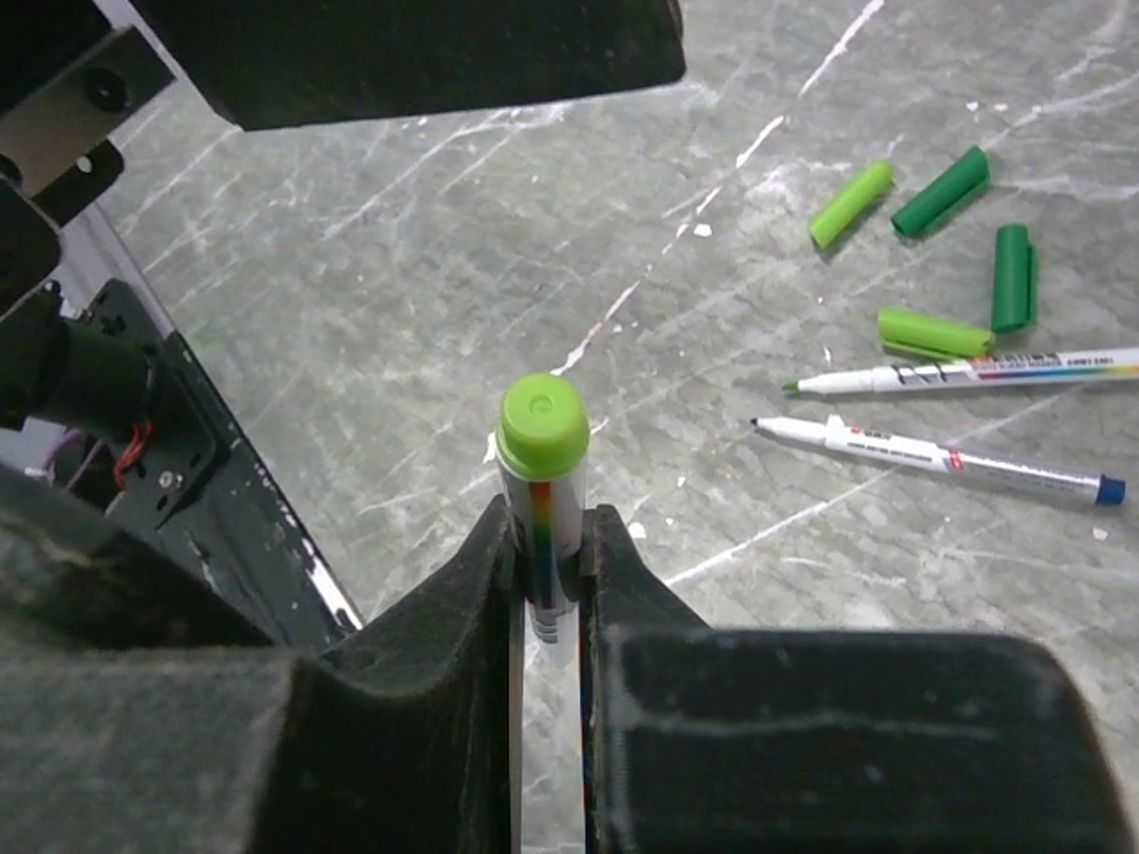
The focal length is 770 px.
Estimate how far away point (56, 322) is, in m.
0.45
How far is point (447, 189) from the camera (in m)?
0.44
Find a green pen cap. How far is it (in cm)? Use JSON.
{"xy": [928, 337], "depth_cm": 29.6}
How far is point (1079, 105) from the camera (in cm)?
30.1
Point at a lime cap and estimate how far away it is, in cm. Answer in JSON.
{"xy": [540, 422], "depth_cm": 8.3}
